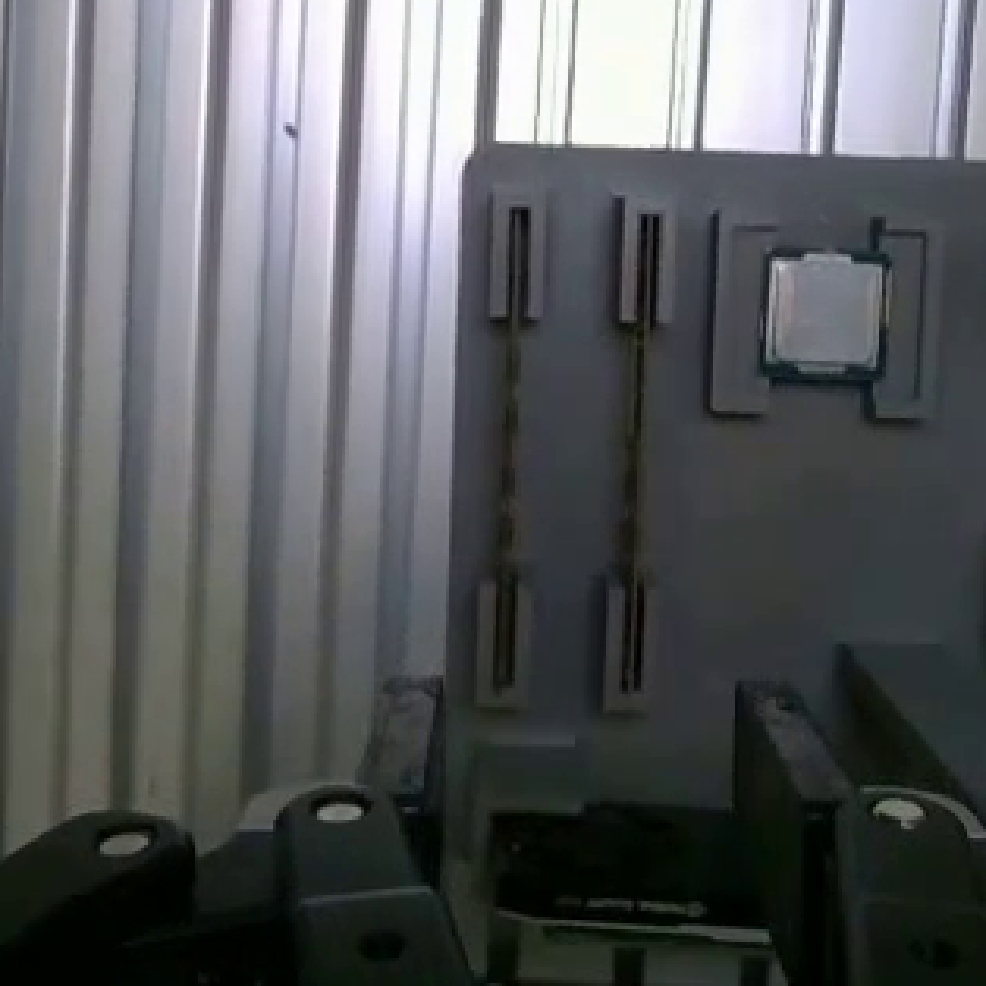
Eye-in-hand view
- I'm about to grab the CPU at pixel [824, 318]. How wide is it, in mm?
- I'd estimate 34mm.
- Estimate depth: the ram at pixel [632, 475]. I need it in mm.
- 363mm, roughly.
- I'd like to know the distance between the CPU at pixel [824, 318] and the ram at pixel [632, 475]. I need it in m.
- Best guess: 0.071m.
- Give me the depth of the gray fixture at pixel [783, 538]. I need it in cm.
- Maybe 36.6cm.
